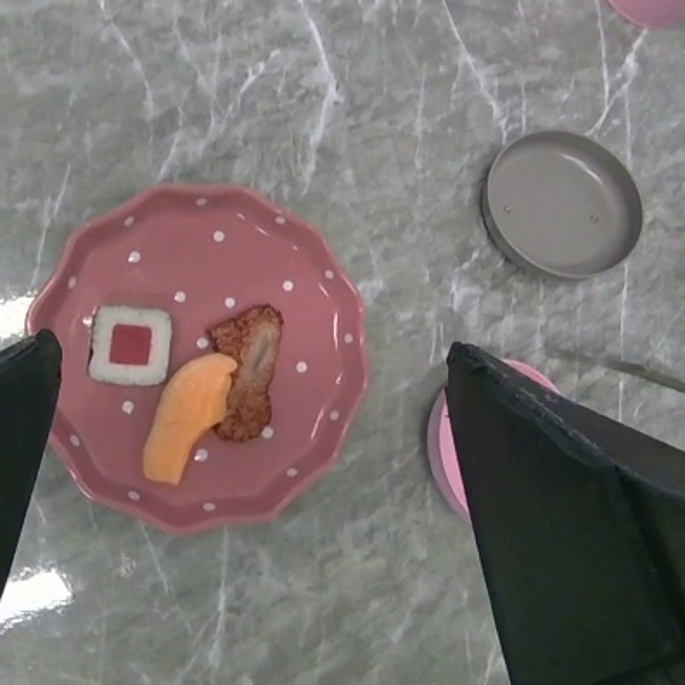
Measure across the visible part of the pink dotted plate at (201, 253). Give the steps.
True size: about 19.3 cm
Edges: (173, 185), (228, 523)
Size in pixels = sqrt((228 - 173)^2 + (523 - 185)^2) = 342 px
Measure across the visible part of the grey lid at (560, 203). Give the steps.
True size: about 11.1 cm
Edges: (486, 179), (640, 231)
Size in pixels = sqrt((640 - 486)^2 + (231 - 179)^2) = 163 px
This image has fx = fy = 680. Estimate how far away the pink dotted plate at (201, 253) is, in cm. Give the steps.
Distance = focal length * true size / size in pixels = 680 * 19.3 / 342 = 38.4 cm
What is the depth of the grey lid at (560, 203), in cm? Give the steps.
Distance = focal length * true size / size in pixels = 680 * 11.1 / 163 = 46.3 cm
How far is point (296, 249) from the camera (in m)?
0.42
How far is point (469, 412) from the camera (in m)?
0.13
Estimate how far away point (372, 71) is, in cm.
46.6
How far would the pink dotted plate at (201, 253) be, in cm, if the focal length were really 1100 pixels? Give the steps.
Distance = focal length * true size / size in pixels = 1100 * 19.3 / 342 = 62.1 cm
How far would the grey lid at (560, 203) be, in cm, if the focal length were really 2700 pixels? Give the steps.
Distance = focal length * true size / size in pixels = 2700 * 11.1 / 163 = 183.9 cm
